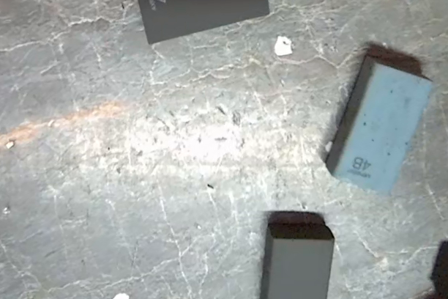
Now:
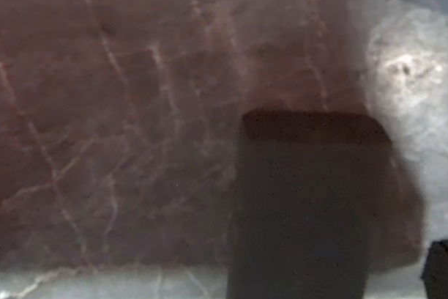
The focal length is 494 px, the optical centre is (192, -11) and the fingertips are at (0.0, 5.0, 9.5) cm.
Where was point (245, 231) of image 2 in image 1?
[270, 281]
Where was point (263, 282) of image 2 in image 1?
out of view
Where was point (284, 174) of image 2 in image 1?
[287, 254]
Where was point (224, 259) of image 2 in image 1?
[257, 297]
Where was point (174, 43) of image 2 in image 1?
[239, 192]
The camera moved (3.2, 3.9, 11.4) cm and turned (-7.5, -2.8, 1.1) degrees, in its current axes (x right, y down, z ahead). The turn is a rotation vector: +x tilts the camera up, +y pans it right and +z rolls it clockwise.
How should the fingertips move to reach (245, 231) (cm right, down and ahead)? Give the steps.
In image 1: (270, 281)
Lens distortion: small
With the camera's turn undone = (270, 281) rotated by (7.5, 2.8, -1.1) degrees = (294, 200)
Disparity in x = 294 - 245 = 49 px
Pixels from centre = 294 - 192 = 102 px
Depth = (focal length * move right - pixels from centre * move ahead) / disparity = (494 * 3.2 - 102 * 11.4) / 49 = (1580.8 - 1162.8) / 49 = 418 / 49 = 8.5 cm
Right of the camera: about 0.9 cm
Down from the camera: about 3.9 cm
Offset = (right, down, depth) - fingertips = (0.9, 3.9, 8.5) - (0.0, 5.0, 9.5) = (0.9, -1.1, -1.0) cm
Between the fingers? maybe
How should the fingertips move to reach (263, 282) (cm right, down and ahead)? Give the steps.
In image 1: out of view, so can't triangulate
Depth by eye: about 8.9 cm
Right of the camera: about 1.3 cm
Down from the camera: about 5.0 cm
Offset = (right, down, depth) - fingertips = (1.3, 5.0, 8.9) - (0.0, 5.0, 9.5) = (1.3, 0.0, -0.6) cm
Between the fingers? yes
